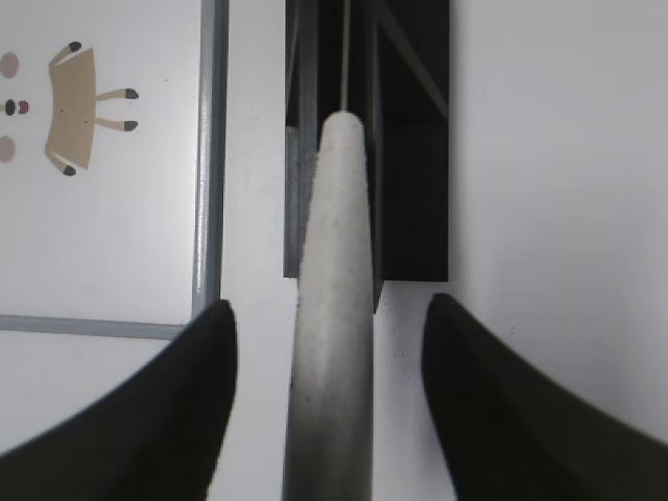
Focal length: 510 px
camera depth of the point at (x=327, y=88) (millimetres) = 124
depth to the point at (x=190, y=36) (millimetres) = 250
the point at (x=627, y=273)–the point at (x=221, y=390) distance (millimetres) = 200
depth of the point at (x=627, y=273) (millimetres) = 232
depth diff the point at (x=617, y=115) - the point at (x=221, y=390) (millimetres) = 125
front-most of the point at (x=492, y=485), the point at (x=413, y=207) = point at (x=492, y=485)
